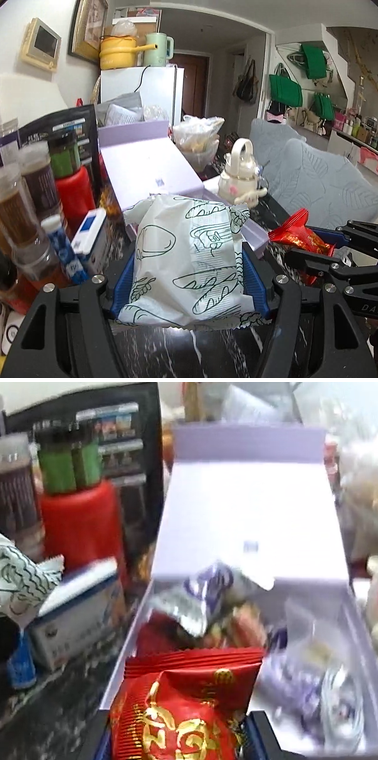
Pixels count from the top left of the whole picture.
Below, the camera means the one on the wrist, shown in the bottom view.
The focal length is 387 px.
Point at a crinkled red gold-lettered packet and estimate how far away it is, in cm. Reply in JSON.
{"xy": [180, 755], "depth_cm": 9.4}
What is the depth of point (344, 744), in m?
0.280
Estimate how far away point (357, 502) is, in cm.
50.5
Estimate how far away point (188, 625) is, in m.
0.340
